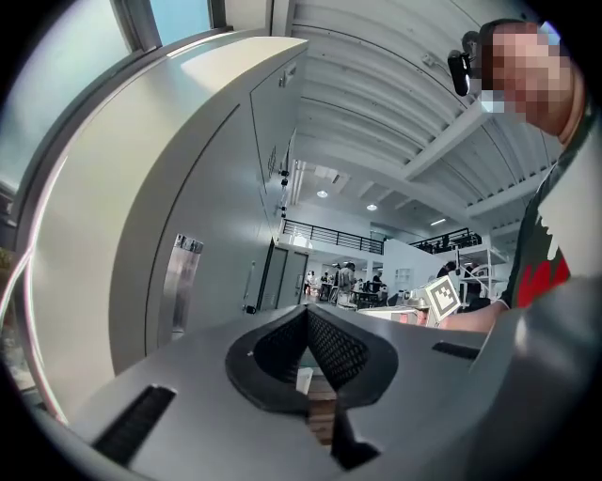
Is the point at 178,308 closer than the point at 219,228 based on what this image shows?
Yes

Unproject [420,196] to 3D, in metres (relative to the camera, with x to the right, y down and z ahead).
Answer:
(1.888, -0.659, 1.806)

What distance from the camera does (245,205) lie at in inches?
9.21

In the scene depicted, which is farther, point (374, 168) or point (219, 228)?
point (374, 168)

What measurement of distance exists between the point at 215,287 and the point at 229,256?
5.5 cm

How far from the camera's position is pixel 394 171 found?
1.680 metres

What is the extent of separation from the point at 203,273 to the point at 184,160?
11.9 centimetres

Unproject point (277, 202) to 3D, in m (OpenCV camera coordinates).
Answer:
(-0.103, -0.162, 0.623)

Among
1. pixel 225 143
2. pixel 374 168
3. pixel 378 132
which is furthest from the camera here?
pixel 374 168

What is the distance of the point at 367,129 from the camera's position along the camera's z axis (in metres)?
1.345

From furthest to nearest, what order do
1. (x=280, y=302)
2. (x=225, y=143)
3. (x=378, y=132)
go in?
(x=378, y=132) → (x=280, y=302) → (x=225, y=143)

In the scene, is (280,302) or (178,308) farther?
(280,302)

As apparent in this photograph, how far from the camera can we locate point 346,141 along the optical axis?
159.0 cm

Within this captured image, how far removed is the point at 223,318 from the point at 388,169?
227.1cm

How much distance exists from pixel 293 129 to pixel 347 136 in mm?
1485

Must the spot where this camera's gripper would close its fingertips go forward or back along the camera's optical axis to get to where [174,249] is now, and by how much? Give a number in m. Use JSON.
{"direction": "back", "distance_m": 0.020}

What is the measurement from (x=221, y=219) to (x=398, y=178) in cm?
224.2

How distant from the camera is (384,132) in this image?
4.324ft

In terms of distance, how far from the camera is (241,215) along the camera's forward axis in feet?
0.744

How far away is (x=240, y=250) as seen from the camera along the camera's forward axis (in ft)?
0.856

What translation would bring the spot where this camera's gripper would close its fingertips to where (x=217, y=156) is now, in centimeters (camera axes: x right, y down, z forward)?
(-9.0, -13.5, 0.7)

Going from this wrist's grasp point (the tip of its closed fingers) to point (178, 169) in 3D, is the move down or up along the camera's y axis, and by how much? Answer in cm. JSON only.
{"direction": "up", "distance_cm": 10.2}

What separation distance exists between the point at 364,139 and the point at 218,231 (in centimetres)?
203.5

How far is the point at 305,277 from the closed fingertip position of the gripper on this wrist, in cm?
88.0

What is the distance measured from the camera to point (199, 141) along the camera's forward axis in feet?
0.283

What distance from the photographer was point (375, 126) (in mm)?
1276

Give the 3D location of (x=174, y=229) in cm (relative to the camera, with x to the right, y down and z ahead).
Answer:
(-9.5, -0.7, 8.7)
